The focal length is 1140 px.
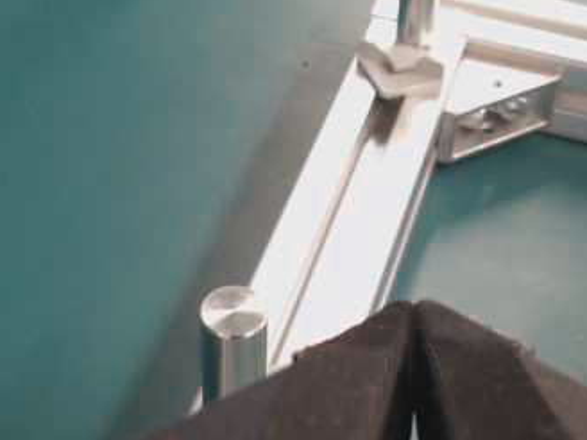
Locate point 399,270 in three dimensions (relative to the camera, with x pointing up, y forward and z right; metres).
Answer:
(-0.014, 0.314, 0.029)

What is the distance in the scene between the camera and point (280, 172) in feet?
1.13

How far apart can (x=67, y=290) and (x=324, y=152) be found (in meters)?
0.08

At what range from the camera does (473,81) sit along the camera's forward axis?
0.35m

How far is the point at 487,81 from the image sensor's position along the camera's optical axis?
0.35 meters

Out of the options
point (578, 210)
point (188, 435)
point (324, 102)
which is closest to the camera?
point (188, 435)

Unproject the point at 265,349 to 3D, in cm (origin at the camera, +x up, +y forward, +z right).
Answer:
(-2.2, 19.6, -0.5)

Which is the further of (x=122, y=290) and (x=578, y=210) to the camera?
(x=578, y=210)

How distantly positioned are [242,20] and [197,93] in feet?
0.14

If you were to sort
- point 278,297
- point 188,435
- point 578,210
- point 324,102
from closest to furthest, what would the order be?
point 188,435
point 278,297
point 578,210
point 324,102

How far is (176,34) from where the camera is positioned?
1.287 feet

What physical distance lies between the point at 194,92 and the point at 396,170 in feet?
0.27

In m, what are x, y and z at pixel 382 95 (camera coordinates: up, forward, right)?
(0.037, 0.343, 0.027)

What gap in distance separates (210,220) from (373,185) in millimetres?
48

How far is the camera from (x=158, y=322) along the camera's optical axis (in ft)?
0.98

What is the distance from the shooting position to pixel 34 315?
11.71 inches

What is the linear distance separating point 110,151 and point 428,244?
0.328 ft

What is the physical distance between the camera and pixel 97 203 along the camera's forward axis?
330 millimetres

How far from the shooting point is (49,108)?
14.20 inches

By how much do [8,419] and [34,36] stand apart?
0.16m

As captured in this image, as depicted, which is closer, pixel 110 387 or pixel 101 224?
pixel 110 387

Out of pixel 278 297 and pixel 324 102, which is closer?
pixel 278 297

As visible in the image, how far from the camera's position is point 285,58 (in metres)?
0.39
